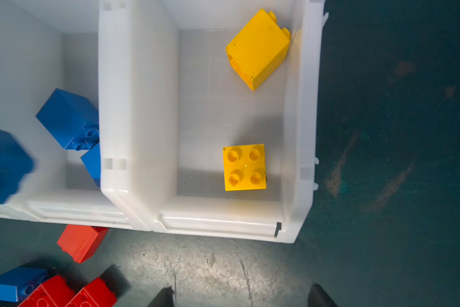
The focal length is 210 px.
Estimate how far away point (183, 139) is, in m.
0.206
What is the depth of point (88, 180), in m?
0.220
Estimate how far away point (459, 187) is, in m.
0.185
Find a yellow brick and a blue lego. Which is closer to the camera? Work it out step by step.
Yellow brick: pixel (244, 158), depth: about 16.3 cm
Blue lego: pixel (68, 114), depth: about 18.4 cm
Compare the depths: 16.3 < 18.4
Closer: yellow brick
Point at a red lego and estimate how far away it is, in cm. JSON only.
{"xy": [49, 298], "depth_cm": 22.0}
